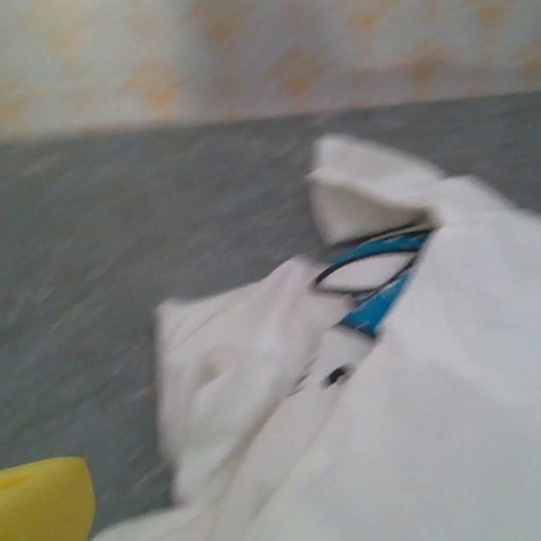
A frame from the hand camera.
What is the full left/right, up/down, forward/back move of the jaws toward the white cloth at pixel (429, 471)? right by 0.043 metres; down by 0.105 metres; forward by 0.101 metres
